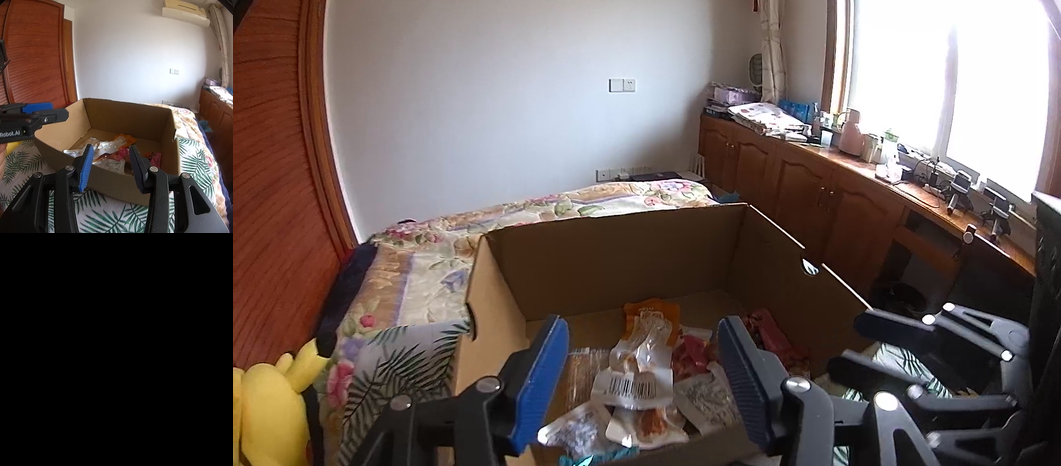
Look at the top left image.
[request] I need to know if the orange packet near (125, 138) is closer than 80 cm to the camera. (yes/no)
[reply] yes
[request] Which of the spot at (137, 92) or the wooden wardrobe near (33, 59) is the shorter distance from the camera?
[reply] It's the wooden wardrobe near (33, 59).
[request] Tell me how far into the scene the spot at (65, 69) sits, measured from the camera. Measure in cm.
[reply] Somewhere near 110.6 cm.
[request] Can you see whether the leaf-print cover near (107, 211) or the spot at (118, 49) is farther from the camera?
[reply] The spot at (118, 49), I'd say.
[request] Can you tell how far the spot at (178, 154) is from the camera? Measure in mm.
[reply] It's 145 mm away.
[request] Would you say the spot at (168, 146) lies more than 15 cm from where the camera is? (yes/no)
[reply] yes
